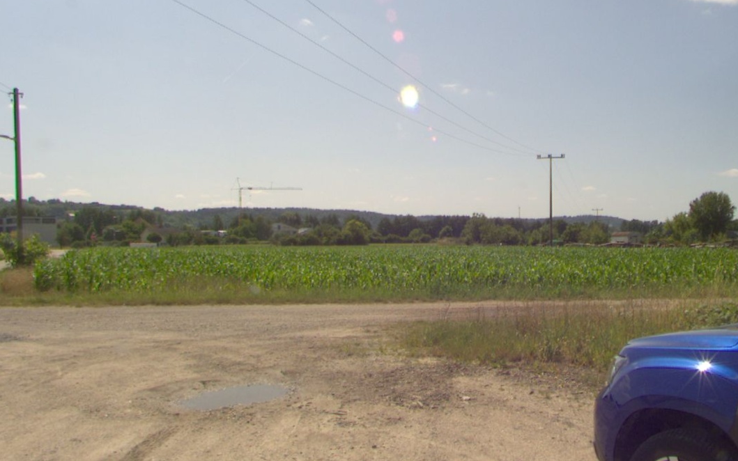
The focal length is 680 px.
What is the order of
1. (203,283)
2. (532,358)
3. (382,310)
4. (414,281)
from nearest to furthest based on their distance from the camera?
(532,358), (382,310), (414,281), (203,283)

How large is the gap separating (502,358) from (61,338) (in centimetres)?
700

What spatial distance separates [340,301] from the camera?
53.4 feet

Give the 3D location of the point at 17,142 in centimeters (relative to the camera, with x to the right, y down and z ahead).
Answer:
(-1612, -391, 3459)

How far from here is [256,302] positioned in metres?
16.4

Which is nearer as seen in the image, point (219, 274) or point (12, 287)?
point (12, 287)

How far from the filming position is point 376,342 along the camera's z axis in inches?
415

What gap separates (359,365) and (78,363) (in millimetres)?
3550

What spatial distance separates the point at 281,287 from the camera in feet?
60.6

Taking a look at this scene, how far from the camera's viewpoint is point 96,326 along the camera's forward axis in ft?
42.5

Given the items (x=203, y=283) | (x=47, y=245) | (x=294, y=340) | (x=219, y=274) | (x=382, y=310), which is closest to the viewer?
(x=294, y=340)

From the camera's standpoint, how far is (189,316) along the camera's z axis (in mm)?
14196

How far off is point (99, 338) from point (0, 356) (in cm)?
155

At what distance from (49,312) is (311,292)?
18.1ft

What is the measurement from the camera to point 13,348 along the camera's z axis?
34.6 ft

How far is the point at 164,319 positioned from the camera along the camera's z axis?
45.3 feet

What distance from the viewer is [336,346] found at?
33.1ft

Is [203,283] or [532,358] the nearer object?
[532,358]

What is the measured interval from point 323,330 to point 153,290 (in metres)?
7.83

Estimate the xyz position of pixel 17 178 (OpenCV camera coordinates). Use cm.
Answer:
(-1609, -228, 3456)

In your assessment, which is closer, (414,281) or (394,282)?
(414,281)

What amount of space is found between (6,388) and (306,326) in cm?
553

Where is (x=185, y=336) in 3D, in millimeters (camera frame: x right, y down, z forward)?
(-2916, 1665, 11567)
